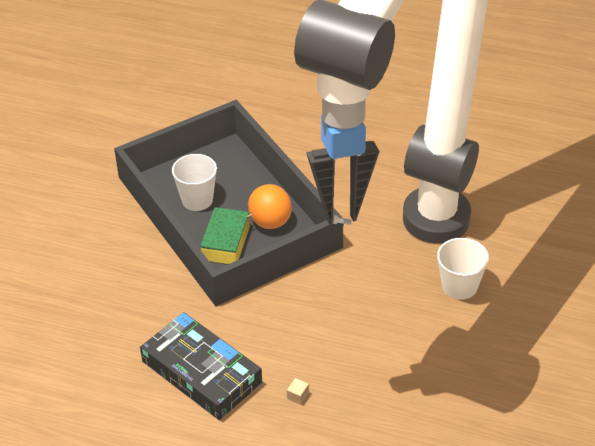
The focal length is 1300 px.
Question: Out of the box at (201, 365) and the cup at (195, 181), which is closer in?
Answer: The box is nearer.

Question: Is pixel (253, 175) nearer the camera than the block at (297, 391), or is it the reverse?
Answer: Closer: the block at (297, 391)

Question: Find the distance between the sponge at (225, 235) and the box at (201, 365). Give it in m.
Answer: That's roughly 0.29 metres.

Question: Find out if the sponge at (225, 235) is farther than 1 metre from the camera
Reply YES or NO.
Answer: YES.

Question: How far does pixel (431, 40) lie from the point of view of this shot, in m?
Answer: 2.74 metres from the camera.

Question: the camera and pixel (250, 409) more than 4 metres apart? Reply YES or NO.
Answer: NO.

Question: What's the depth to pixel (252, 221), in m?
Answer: 2.37 metres or so.

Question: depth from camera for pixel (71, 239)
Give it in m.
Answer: Roughly 2.35 metres.

